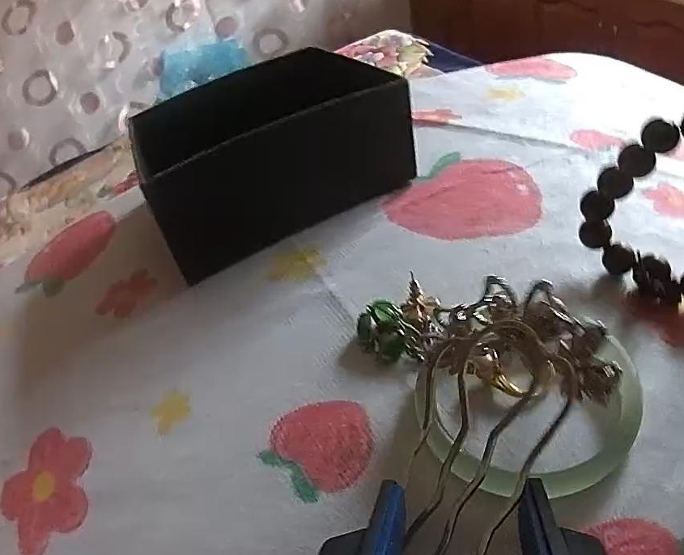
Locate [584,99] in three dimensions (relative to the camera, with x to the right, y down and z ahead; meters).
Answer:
(0.167, -0.140, 0.321)

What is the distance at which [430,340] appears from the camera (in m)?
0.167

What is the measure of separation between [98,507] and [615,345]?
0.190 m

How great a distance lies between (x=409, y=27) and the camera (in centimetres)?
215.3

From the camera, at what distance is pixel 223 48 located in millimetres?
1865

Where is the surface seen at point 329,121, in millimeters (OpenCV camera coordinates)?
(-8, -69, 214)

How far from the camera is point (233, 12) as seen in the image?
72.29 inches

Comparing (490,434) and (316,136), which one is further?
(316,136)

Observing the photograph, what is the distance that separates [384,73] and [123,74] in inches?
76.32

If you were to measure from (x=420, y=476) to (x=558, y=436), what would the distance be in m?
0.043

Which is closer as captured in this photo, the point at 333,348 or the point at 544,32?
the point at 333,348

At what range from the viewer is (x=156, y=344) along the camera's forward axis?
0.202 metres

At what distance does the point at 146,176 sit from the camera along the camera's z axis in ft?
0.654

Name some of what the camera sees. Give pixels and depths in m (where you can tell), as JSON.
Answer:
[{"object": "pale green bangle", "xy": [594, 460]}, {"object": "green brooch", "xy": [380, 327], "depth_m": 0.169}, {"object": "wooden cabinet", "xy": [586, 15], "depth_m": 1.279}, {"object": "metal hair comb", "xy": [486, 451], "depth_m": 0.133}]

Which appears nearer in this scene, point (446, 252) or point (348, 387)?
point (348, 387)

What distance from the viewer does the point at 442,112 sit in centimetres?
32.4

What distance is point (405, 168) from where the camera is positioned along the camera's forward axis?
24.7 cm

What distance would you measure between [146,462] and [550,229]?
18.9cm
